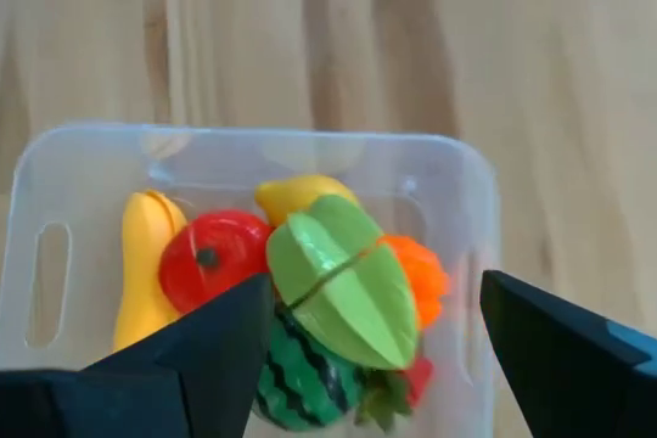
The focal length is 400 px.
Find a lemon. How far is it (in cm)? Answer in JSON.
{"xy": [302, 192], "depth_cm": 18.2}
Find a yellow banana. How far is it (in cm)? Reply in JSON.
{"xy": [144, 274], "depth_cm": 19.6}
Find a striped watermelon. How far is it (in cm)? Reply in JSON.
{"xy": [298, 383], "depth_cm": 17.3}
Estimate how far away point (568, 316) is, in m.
0.08
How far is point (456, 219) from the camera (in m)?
0.23
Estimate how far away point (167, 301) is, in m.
0.19
